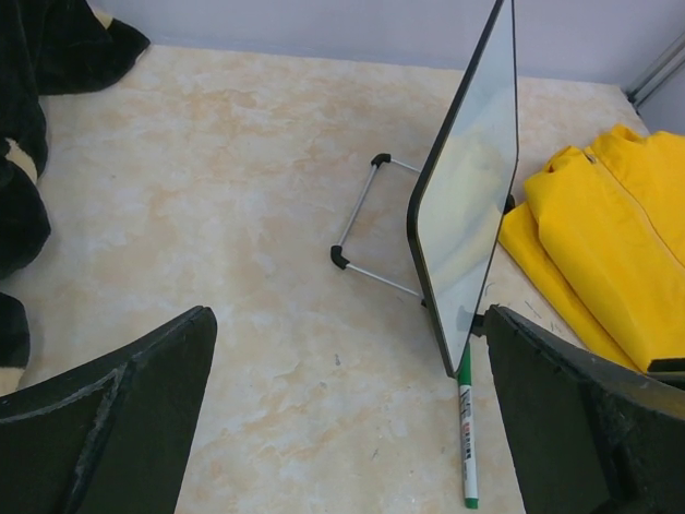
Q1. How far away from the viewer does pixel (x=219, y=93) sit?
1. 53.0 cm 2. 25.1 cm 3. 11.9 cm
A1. 1.

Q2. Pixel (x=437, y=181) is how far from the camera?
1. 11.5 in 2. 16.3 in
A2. 1.

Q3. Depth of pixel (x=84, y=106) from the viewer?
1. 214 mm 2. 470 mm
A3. 2.

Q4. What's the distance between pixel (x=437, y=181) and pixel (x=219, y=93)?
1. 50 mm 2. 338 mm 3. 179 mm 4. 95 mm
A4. 2.

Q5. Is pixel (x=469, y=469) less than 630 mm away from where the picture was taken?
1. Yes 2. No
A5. 1.

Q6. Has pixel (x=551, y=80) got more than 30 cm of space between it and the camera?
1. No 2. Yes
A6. 2.

